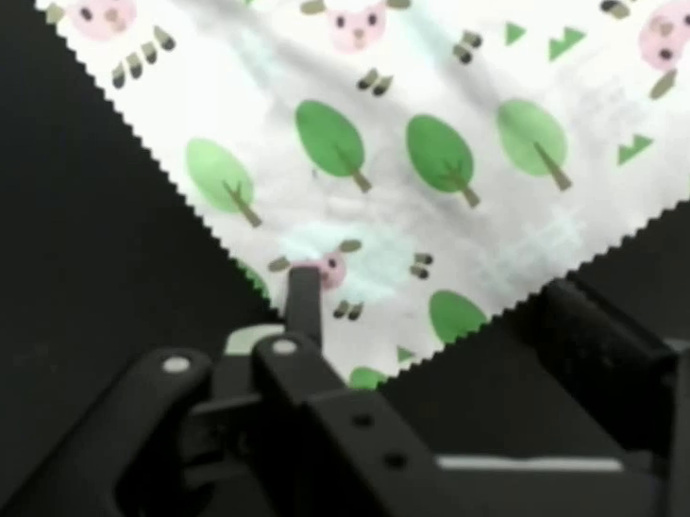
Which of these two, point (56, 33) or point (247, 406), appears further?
point (56, 33)

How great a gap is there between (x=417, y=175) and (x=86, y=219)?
0.080 meters

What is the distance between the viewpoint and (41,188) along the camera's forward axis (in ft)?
0.529

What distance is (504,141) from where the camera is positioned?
0.155 m

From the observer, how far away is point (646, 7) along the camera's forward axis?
14.2 centimetres

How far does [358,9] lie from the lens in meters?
0.144

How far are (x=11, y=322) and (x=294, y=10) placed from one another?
107 mm

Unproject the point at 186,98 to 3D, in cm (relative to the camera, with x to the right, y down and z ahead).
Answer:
(-3.6, -3.6, 15.2)

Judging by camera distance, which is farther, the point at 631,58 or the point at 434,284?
the point at 434,284

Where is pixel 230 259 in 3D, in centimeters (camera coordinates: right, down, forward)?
(-2.8, 0.0, 16.8)

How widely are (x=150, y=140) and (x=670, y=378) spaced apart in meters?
0.116

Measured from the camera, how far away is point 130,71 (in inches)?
5.91

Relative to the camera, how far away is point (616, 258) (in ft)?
0.544

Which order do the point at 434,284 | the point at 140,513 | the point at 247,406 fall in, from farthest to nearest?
the point at 434,284
the point at 247,406
the point at 140,513

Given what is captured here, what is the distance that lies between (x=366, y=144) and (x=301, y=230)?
2.6 centimetres

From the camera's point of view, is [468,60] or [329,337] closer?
[468,60]

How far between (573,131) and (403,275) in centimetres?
5.0

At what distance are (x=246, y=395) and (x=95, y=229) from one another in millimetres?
71

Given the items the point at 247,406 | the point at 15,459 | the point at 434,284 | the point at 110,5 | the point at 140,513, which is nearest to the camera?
the point at 140,513

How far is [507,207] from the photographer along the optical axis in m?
0.161

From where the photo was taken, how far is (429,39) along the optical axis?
0.478 ft

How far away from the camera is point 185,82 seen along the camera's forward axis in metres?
0.151

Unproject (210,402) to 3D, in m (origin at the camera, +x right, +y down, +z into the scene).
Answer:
(-0.022, 0.024, 0.113)
